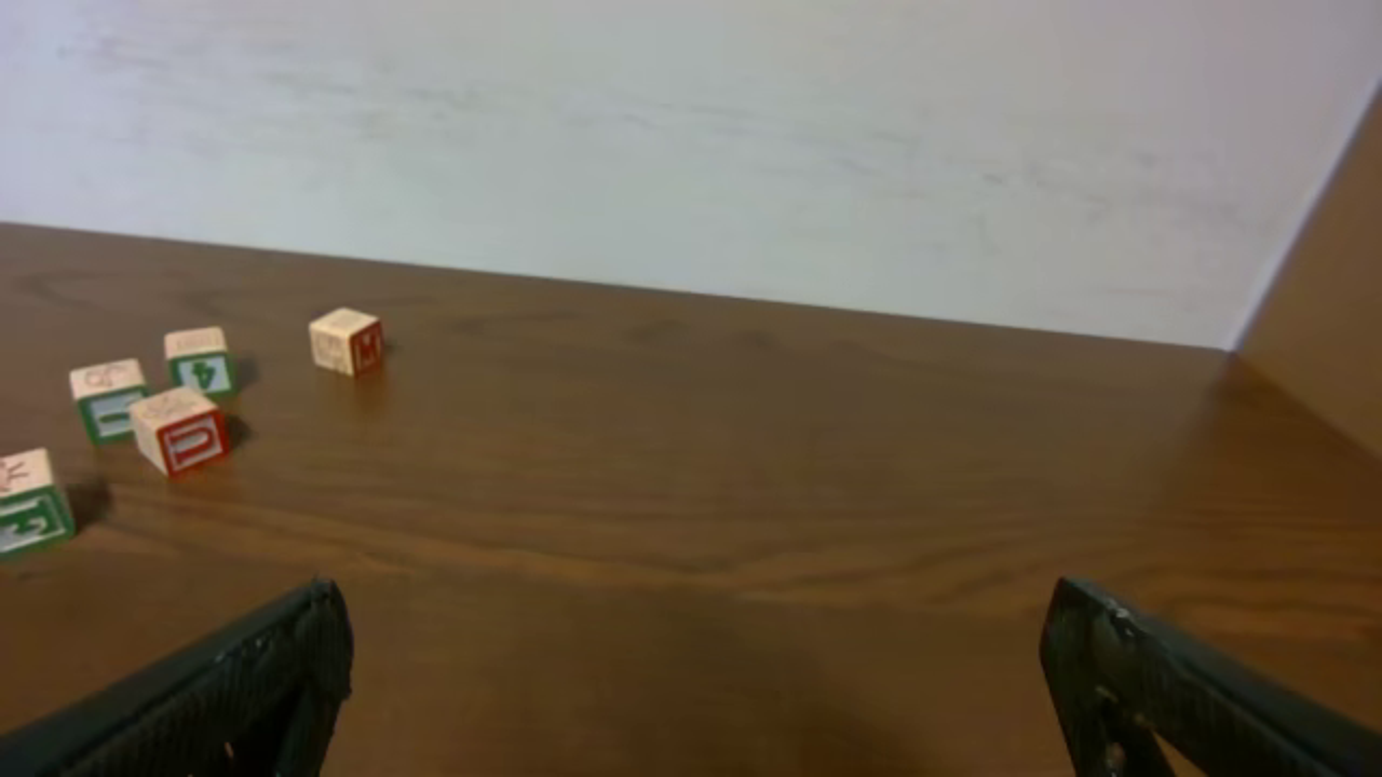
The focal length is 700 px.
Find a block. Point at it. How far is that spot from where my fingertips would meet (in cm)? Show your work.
Where the fingertips would meet: pixel (683, 642), depth ≈ 9.5 cm
Block: pixel (109, 385), depth ≈ 36.1 cm
Ahead = object depth - fingertip depth = 36.1 - 9.5 = 26.6 cm
Right of the fingertips ≈ -29.9 cm
Down from the fingertips ≈ -3.5 cm
Total distance = √(ahead² + right² + down²) = √(26.6² + (-29.9)² + (-3.5)²) = 40.2 cm
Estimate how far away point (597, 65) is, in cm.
52.7
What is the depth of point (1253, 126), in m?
0.562
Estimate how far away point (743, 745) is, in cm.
26.2
